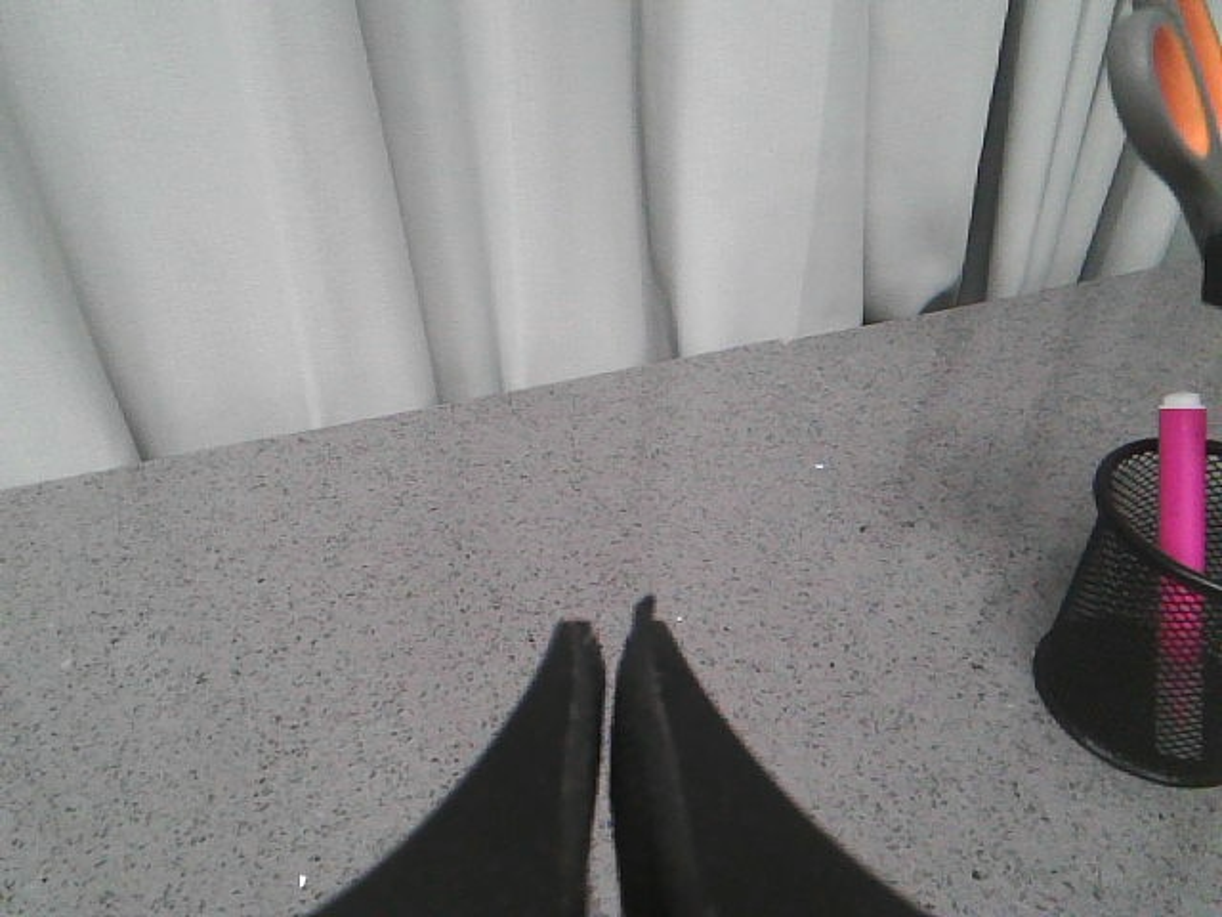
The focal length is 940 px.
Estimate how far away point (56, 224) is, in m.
0.45
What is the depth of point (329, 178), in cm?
43.8
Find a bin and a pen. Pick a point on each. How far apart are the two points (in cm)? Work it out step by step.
Bin: pixel (1144, 633), depth ≈ 32.4 cm
Pen: pixel (1182, 501), depth ≈ 33.7 cm
Difference across the image ≈ 4.8 cm
Depth difference = 33.7 - 32.4 = 1.3 cm
Total distance = √(difference across the image² + depth difference²) = √(4.8² + 1.3²) = 5.0 cm
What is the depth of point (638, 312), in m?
0.57
